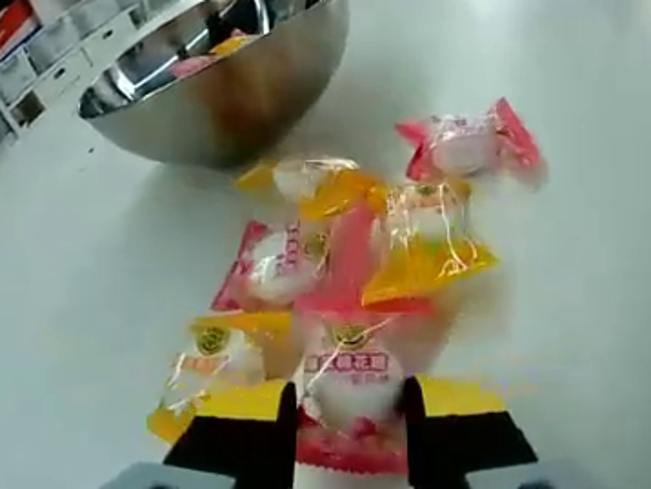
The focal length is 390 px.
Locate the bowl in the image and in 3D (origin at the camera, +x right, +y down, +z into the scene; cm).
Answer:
(220, 66), at (-4.7, -7.6, 14.9)

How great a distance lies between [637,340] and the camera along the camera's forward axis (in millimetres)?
106

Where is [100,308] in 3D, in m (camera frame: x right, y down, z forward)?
(-0.144, 0.045, 0.214)

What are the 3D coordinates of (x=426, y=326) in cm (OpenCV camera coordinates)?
(3.9, 3.3, 14.5)

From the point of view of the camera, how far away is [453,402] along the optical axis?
0.09 m

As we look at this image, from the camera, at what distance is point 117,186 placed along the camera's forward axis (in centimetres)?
30.3

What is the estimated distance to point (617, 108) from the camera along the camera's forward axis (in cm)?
17.1

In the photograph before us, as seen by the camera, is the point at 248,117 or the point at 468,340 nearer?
the point at 468,340

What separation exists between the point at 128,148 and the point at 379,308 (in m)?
0.17

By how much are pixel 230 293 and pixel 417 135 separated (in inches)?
4.78

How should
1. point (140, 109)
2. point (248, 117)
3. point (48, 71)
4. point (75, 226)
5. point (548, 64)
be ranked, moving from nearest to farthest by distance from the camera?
point (140, 109) → point (248, 117) → point (548, 64) → point (75, 226) → point (48, 71)

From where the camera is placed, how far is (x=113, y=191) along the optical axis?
0.982 ft

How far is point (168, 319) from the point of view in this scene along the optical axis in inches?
7.50

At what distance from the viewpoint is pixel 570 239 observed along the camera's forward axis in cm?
14.1

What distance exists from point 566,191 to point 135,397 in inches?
9.21

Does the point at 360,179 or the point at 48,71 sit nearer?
the point at 360,179

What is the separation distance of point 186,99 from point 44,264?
23.7 centimetres

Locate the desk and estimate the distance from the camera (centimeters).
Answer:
(628, 226), 13.2 centimeters

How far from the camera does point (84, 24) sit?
5.681ft
